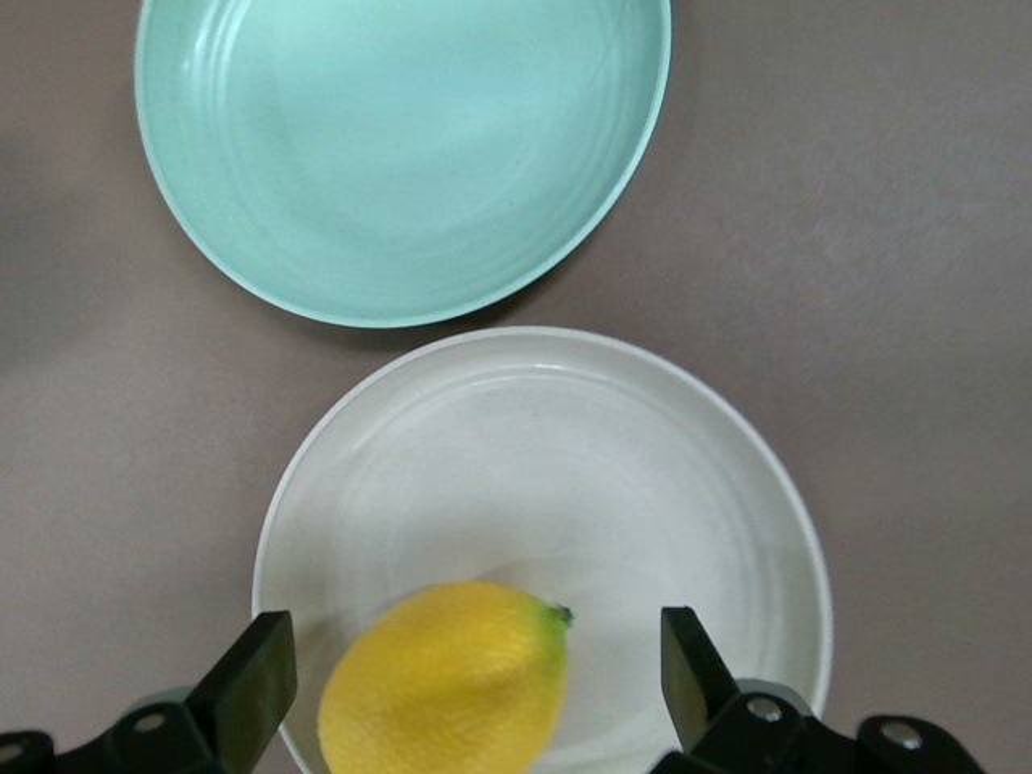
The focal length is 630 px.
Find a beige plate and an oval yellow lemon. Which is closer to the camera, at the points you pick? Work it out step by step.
Beige plate: at (549, 453), depth ≈ 22.7 cm
Oval yellow lemon: at (449, 686), depth ≈ 17.4 cm
Depths: 17.4 < 22.7
Closer to the camera: oval yellow lemon
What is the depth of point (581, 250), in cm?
23.6
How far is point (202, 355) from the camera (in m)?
0.258
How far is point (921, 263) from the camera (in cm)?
21.8
